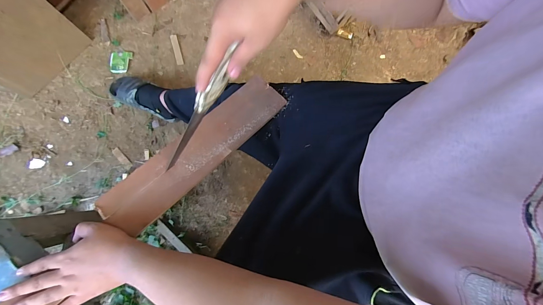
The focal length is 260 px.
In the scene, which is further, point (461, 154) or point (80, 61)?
point (80, 61)

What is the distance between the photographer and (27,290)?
0.391 m

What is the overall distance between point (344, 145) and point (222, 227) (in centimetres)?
67.8

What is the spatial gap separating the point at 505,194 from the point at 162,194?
473 millimetres

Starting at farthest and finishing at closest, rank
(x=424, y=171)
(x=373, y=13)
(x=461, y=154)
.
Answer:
(x=373, y=13), (x=424, y=171), (x=461, y=154)

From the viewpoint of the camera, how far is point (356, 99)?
1.622 ft

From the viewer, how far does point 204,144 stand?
522mm

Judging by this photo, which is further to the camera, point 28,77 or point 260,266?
point 28,77

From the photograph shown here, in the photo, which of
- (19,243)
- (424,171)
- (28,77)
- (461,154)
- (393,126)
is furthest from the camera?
(28,77)

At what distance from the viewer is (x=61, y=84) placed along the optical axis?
1.029 meters

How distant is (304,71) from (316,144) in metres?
0.648

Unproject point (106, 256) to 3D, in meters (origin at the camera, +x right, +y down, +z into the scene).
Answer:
(-0.250, 0.157, 0.398)

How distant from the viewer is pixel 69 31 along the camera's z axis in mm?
979

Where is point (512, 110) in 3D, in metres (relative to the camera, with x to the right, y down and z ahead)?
(0.195, -0.034, 0.213)

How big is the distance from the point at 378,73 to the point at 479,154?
89.6cm

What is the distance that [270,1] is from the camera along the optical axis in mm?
262

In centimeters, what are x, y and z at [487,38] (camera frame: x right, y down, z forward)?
(22.4, -11.8, 27.2)

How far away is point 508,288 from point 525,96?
143 mm

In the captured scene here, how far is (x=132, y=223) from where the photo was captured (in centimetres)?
45.7

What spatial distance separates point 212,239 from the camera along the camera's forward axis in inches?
38.50

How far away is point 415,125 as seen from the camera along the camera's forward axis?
1.080 feet

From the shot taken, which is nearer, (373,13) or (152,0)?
(373,13)
